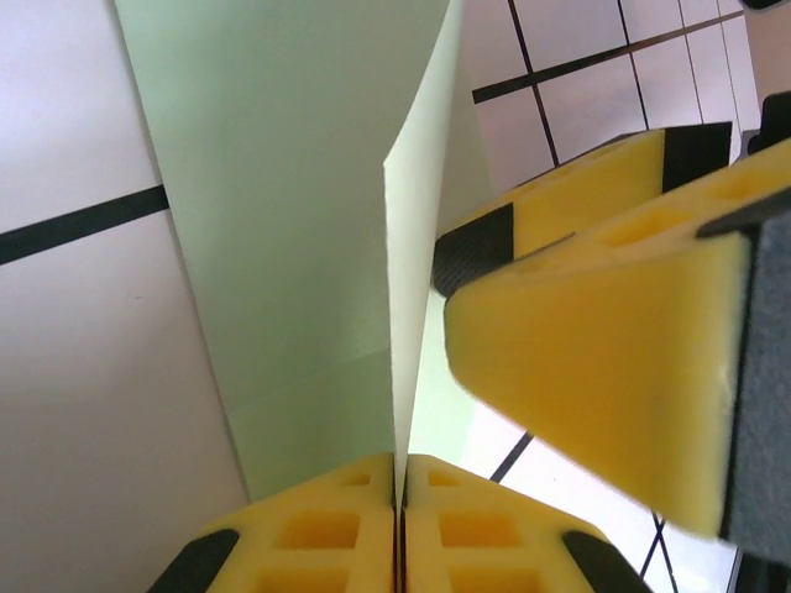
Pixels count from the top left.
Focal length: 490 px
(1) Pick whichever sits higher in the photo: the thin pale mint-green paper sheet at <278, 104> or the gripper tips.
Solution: In the photo, the thin pale mint-green paper sheet at <278, 104> appears higher than the gripper tips.
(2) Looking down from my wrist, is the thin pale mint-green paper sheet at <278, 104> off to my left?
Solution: Yes
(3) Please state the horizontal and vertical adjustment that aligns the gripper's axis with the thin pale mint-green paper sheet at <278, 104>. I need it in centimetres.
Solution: Move the gripper 2.5 cm left and 6.4 cm up.
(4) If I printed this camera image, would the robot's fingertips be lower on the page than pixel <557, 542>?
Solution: No.
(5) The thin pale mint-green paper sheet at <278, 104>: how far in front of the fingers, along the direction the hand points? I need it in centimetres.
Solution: Still 3.7 cm.
